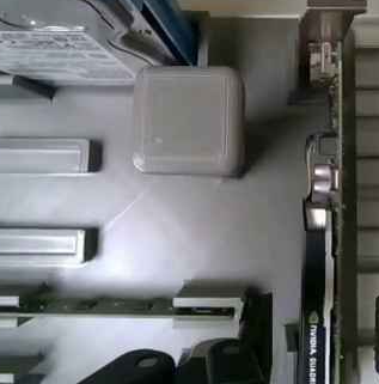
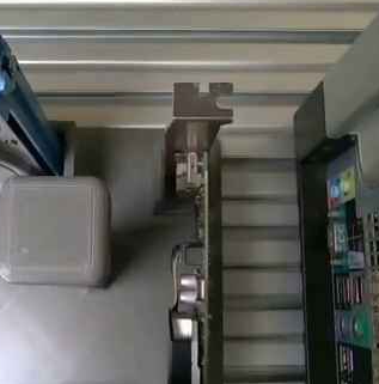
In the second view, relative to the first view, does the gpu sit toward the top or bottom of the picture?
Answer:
bottom
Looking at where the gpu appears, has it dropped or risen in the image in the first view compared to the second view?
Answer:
risen
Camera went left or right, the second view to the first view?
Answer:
left
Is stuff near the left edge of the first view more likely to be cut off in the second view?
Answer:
yes
